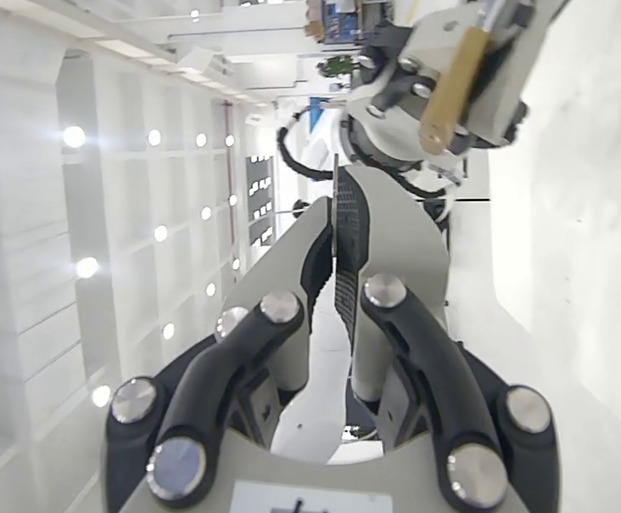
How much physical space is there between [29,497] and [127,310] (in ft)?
5.920

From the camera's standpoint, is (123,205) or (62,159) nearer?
(62,159)

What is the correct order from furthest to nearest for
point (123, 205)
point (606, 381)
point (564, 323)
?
point (123, 205) > point (564, 323) > point (606, 381)

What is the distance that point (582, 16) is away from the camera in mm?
279

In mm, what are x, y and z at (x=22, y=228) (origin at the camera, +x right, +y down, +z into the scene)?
(-2237, -209, 3122)

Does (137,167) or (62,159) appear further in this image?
(137,167)

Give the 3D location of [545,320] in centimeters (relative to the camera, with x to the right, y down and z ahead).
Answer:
(24.3, 6.5, 42.1)

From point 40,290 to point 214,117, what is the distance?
374.8 centimetres

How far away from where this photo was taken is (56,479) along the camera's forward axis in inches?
143.89

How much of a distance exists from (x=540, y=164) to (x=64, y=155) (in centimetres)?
415.6

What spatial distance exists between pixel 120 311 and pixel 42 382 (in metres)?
1.094

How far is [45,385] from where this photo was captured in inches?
137.41

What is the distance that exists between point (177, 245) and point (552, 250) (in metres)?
5.412

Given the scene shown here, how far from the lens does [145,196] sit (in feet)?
15.261

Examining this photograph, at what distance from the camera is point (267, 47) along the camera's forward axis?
4741mm

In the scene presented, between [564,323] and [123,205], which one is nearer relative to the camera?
[564,323]

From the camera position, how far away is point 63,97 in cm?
365.8

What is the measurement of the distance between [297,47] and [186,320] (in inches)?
155.19

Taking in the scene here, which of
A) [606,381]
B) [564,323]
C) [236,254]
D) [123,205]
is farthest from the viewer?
[236,254]

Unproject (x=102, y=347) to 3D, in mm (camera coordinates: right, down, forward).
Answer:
(-2072, 922, 4220)

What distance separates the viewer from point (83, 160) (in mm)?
3830

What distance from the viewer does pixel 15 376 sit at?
3190 mm

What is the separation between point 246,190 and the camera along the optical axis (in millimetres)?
6471
